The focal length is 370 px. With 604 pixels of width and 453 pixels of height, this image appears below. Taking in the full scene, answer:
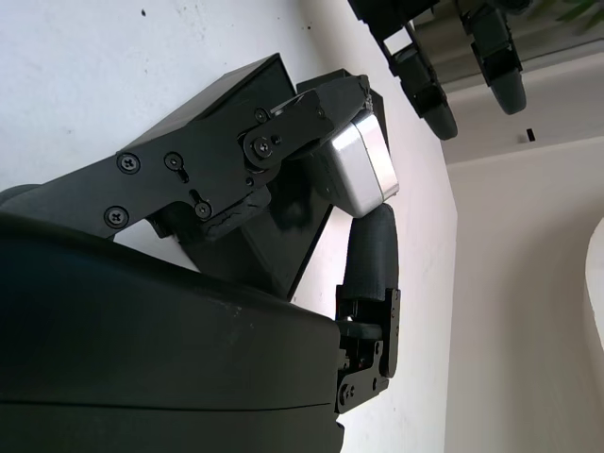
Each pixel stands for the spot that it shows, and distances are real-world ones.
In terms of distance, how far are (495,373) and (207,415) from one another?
2.584 feet

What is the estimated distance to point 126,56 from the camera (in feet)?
0.503

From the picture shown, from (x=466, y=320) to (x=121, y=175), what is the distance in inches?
33.25

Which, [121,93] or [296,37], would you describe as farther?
[296,37]

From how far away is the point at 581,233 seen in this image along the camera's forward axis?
896 millimetres

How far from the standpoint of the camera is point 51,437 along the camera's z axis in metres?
0.046

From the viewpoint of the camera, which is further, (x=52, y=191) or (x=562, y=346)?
(x=562, y=346)

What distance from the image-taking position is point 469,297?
0.833 metres

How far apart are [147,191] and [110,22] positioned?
4.61 inches

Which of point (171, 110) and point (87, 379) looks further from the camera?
point (171, 110)

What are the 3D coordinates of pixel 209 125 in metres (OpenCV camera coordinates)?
(-0.023, -0.023, 0.083)

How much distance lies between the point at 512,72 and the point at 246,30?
18.6 cm

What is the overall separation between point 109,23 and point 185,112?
0.045 meters

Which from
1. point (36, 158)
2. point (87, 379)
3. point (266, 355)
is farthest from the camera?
point (36, 158)

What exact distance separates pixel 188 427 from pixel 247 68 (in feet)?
0.532

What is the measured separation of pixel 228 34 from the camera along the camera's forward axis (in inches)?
8.30

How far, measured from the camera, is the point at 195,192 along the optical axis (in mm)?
82

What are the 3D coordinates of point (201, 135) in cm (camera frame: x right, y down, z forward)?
(-2.4, -2.0, 8.2)

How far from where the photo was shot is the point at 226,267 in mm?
164

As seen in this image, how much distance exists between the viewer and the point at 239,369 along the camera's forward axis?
69 mm

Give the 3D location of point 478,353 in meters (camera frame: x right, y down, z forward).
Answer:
(0.338, 0.254, 0.742)

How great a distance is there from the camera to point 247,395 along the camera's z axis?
71mm

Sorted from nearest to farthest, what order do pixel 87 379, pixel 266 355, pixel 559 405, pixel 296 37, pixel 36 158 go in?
pixel 87 379, pixel 266 355, pixel 36 158, pixel 296 37, pixel 559 405
